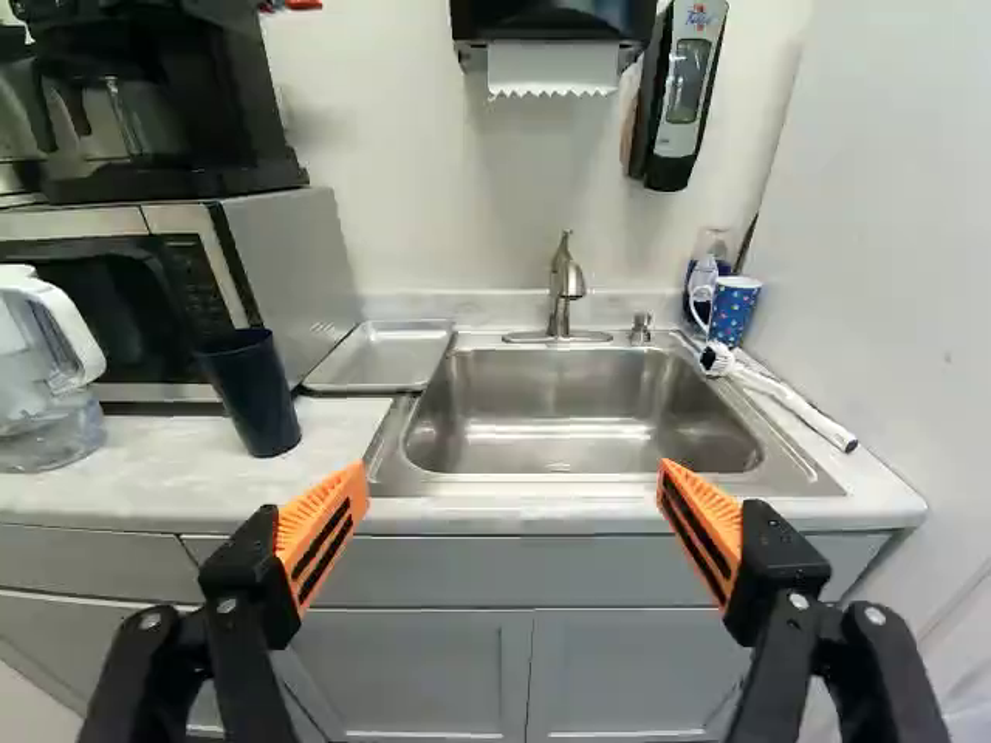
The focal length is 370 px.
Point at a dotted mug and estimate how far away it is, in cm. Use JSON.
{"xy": [733, 310], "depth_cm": 71.2}
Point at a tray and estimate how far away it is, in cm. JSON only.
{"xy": [381, 358], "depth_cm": 74.0}
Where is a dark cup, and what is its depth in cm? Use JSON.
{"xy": [251, 397], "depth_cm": 44.6}
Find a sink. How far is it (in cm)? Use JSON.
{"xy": [582, 420], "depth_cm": 82.6}
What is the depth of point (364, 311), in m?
0.86
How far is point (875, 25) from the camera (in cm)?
46.0
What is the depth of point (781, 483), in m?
0.45
